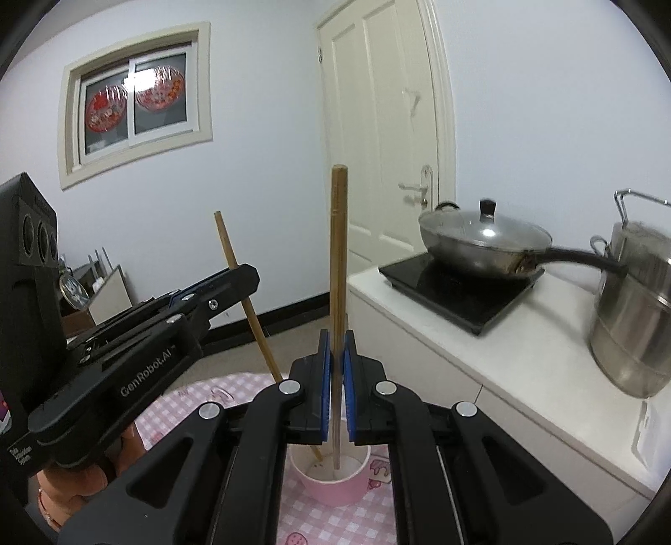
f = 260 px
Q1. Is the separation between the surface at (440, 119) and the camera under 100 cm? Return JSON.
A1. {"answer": true}

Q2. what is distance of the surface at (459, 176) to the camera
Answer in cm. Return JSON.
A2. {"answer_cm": 77.0}

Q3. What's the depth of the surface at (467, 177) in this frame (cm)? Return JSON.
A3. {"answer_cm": 74.2}

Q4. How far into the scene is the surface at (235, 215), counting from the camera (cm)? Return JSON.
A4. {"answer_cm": 144.4}

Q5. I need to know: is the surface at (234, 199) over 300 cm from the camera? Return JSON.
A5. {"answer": false}

